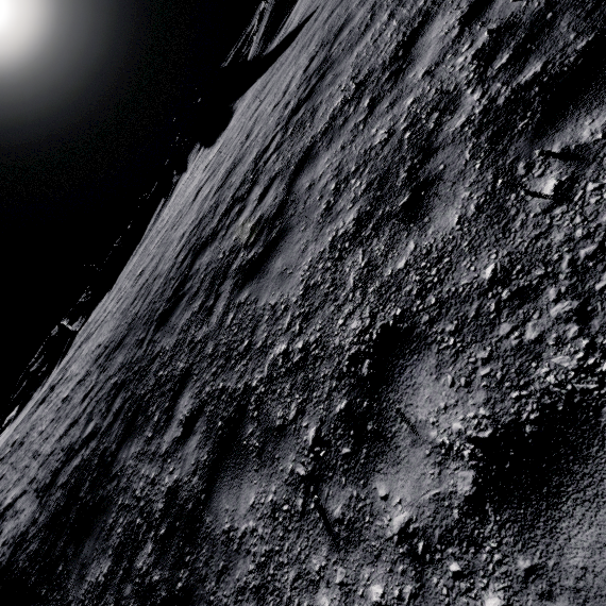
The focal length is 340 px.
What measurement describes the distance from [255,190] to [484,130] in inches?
201

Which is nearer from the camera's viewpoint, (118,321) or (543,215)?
(543,215)

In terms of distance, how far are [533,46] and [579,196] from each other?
5.12 ft

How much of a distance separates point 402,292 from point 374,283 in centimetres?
34

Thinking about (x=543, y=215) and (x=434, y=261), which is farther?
(x=434, y=261)

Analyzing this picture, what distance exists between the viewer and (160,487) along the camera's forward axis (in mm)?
4657

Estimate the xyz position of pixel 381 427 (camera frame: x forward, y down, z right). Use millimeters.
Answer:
(2236, 813, 513)

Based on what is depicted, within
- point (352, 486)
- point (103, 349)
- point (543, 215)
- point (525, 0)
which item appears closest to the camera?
point (543, 215)

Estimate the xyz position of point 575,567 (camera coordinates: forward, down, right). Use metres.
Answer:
(1.29, 1.01, 1.04)

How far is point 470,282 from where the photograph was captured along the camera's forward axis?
2093 millimetres

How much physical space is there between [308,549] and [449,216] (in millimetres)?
2520

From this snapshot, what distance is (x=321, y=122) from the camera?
217 inches

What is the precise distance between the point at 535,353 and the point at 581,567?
33.3 inches

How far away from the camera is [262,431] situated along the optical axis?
3.32 m

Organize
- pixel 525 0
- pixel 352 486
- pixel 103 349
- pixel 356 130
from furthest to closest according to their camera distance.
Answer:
1. pixel 103 349
2. pixel 356 130
3. pixel 525 0
4. pixel 352 486

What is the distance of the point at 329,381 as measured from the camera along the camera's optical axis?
2813 millimetres

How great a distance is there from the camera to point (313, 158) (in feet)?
16.9

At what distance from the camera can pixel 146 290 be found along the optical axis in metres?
12.4

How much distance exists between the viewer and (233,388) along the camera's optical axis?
4.11m

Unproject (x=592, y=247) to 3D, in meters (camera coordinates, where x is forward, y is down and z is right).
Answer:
(1.62, -0.28, 1.43)

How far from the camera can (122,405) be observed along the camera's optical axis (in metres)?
7.76

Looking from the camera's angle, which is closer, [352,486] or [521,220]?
[521,220]

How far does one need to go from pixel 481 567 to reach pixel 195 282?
708 centimetres
